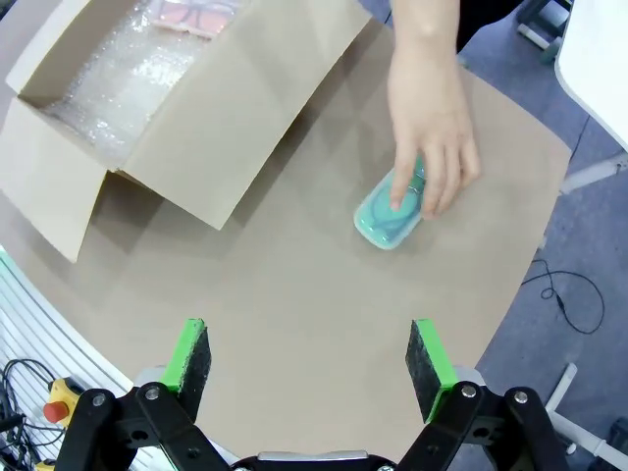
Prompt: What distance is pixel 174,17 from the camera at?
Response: Its depth is about 0.421 meters.

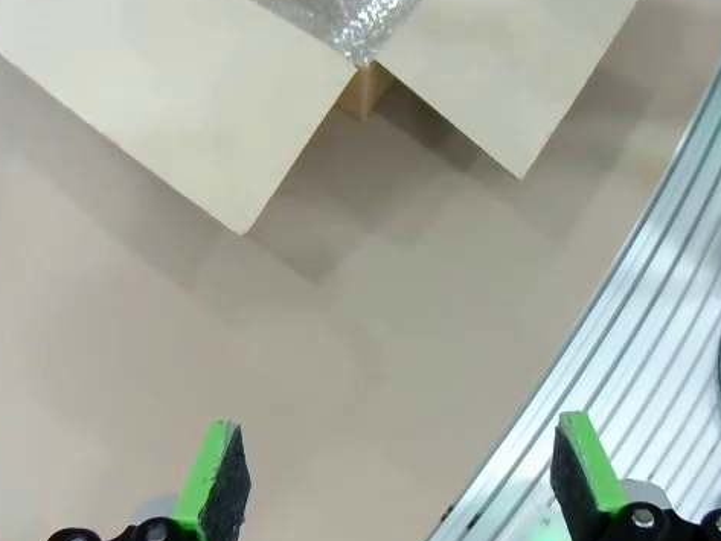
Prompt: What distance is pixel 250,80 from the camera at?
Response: Its depth is about 0.324 meters.

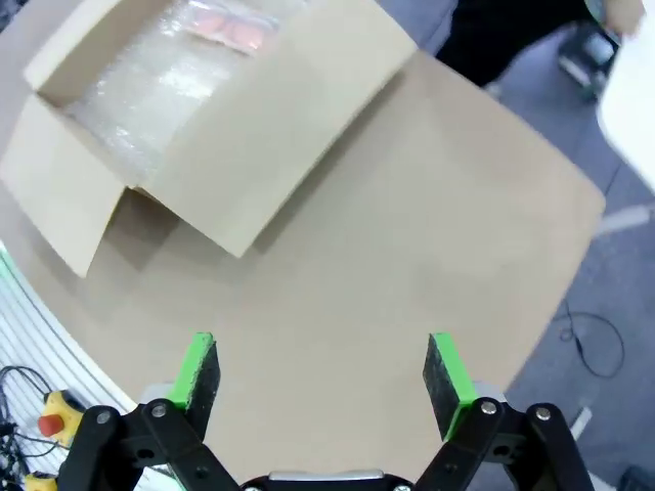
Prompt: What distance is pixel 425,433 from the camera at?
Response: Its depth is about 0.392 meters.

